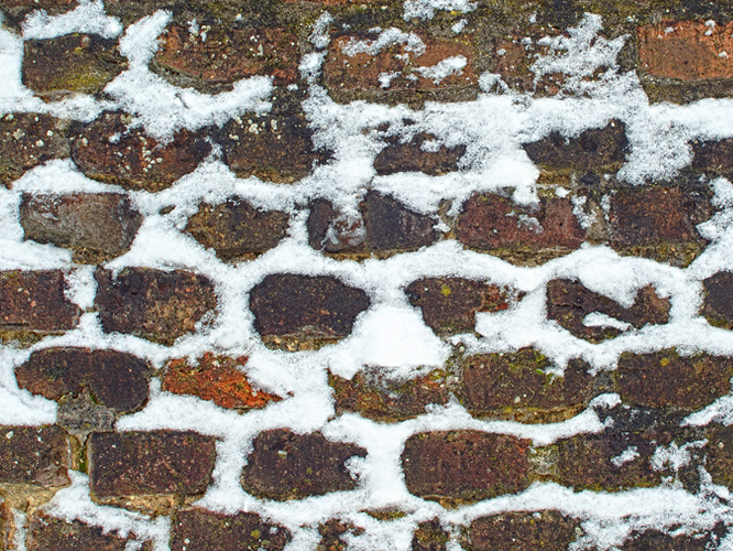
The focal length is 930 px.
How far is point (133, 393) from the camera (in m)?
1.429
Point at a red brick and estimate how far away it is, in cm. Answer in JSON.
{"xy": [465, 465], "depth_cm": 144.1}
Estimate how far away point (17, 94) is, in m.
1.396
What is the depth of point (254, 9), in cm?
138.9
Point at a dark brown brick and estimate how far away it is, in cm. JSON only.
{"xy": [133, 154], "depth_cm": 138.7}
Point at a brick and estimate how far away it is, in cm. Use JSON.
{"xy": [229, 54], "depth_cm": 138.1}
